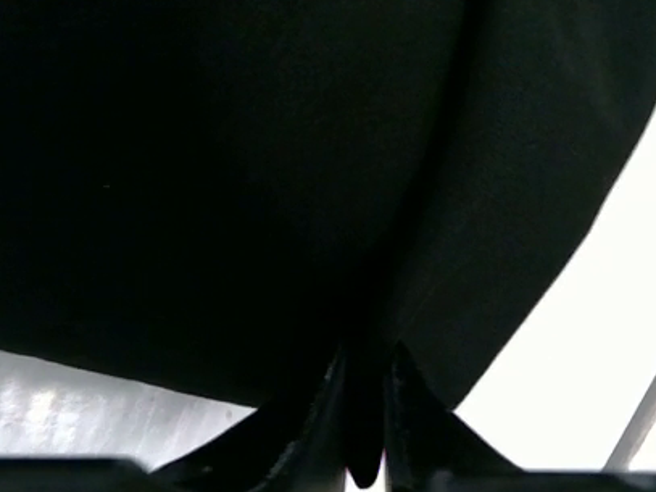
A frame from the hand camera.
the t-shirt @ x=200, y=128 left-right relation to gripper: left
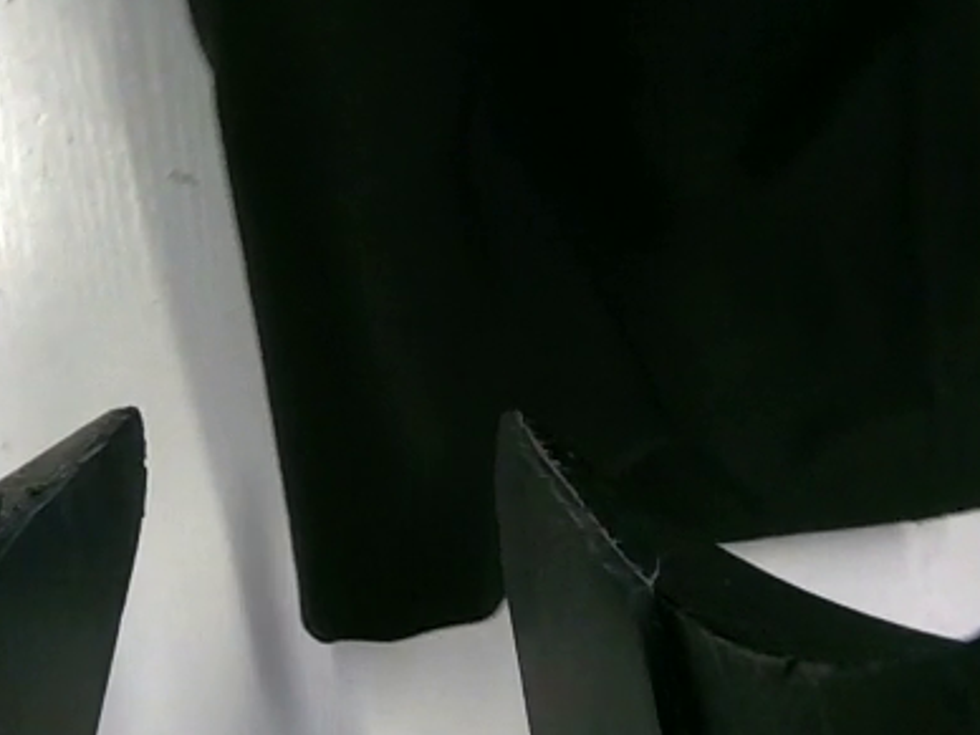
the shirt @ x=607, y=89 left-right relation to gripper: right
